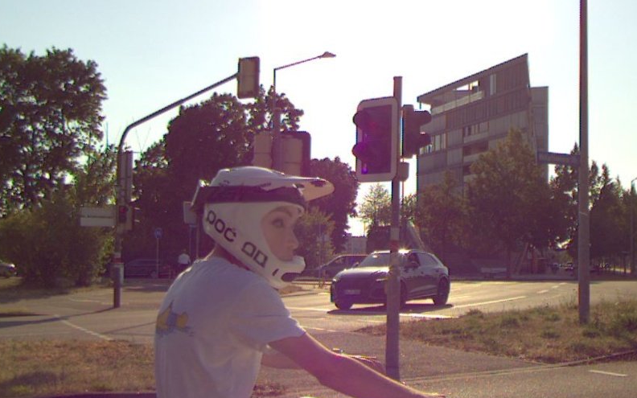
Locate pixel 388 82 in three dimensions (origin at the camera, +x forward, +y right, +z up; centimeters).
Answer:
(992, 89, 139)

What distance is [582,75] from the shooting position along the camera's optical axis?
1417cm

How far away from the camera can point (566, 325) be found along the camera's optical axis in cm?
1279

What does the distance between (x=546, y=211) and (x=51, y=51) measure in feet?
151

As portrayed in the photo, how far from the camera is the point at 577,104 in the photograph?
1412 cm

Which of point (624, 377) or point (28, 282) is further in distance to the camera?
point (28, 282)

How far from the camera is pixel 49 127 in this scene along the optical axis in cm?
6966

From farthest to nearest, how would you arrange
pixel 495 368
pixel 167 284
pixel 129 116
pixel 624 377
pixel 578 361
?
pixel 129 116
pixel 578 361
pixel 495 368
pixel 624 377
pixel 167 284

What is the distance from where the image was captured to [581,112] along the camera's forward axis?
14.1 meters

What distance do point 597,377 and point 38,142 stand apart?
77109 mm

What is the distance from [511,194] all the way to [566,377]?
62003 mm

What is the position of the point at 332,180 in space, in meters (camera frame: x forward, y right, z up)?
(2.29, 0.04, 0.05)

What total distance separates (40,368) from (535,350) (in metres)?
6.26

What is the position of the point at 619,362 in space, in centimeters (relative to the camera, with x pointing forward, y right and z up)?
(965, 376, -196)

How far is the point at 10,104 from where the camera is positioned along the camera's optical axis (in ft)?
228

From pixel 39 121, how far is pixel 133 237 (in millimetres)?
14014

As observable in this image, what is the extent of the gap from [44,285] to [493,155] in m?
50.6

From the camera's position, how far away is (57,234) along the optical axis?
32.4 m

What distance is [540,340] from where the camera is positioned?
10849 mm

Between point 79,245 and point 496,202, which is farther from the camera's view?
point 496,202

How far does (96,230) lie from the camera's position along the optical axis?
110 feet

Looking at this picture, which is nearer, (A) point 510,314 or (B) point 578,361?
(B) point 578,361

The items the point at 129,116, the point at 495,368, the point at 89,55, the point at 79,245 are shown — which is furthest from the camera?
the point at 89,55
